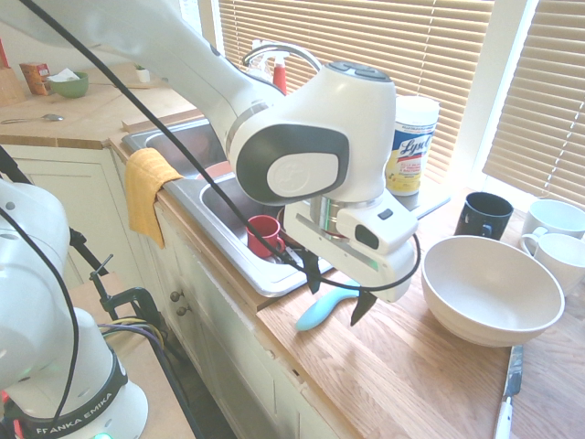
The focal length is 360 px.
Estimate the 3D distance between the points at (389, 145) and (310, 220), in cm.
16.1
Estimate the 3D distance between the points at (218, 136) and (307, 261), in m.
0.232
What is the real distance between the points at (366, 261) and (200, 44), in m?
0.299
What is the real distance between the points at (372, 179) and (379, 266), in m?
0.103
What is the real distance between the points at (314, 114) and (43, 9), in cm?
20.7
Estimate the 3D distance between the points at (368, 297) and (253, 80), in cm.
30.5
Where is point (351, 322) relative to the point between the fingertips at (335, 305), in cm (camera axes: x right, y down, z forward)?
1.9, 1.5, -3.6
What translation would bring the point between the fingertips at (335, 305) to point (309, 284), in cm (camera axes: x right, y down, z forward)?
-3.9, -3.0, 1.2
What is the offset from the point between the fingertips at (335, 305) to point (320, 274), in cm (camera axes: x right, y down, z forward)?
-2.2, -4.7, 0.9
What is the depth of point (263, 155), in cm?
32.1
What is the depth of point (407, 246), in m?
0.414
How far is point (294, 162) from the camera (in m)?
0.327
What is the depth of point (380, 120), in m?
0.349
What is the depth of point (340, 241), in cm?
46.2
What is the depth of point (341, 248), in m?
0.461
